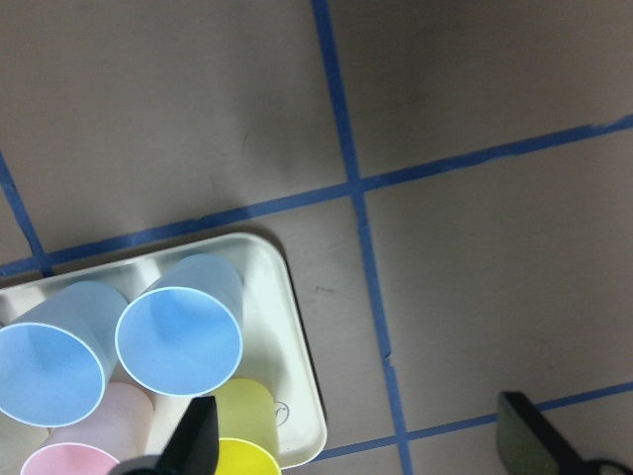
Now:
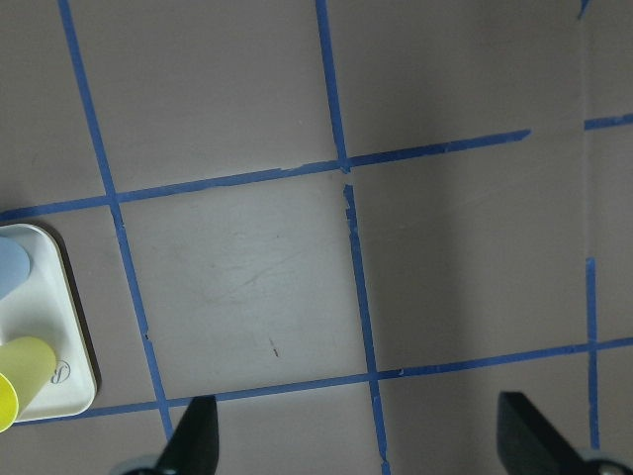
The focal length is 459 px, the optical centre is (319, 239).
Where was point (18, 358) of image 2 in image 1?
[253, 415]
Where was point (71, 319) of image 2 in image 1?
[294, 349]
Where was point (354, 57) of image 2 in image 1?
out of view
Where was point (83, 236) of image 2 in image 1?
[312, 240]
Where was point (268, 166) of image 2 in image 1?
[576, 125]
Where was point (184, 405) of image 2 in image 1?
[428, 436]
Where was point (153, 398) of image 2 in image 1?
[391, 432]
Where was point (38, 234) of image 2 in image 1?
[253, 244]
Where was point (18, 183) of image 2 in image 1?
[221, 174]
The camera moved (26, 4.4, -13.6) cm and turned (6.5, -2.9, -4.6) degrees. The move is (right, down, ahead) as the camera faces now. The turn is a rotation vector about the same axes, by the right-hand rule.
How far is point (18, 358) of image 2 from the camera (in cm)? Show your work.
Match in image 1: (253, 415)
Lens distortion: small
Corrected for the turn = (253, 415) rotated by (-6.5, 2.9, 4.6) degrees = (257, 471)
Disparity in x = 257 - 18 = 239 px
Pixels from centre = 257 - 319 = -62 px
Depth = (focal length × move right - pixels from centre × move ahead) / disparity = (459 × 26 - (-62) × (-13.6)) / 239 = (11934 - 843.2) / 239 = 11090.8 / 239 = 46.4 cm
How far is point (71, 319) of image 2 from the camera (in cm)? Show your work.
Match in image 1: (294, 349)
Lens distortion: small
Corrected for the turn = (294, 349) rotated by (-6.5, 2.9, 4.6) degrees = (306, 404)
Disparity in x = 306 - 71 = 235 px
Pixels from centre = 306 - 319 = -13 px
Depth = (focal length × move right - pixels from centre × move ahead) / disparity = (459 × 26 - (-13) × (-13.6)) / 235 = (11934 - 176.8) / 235 = 11757.2 / 235 = 50.0 cm
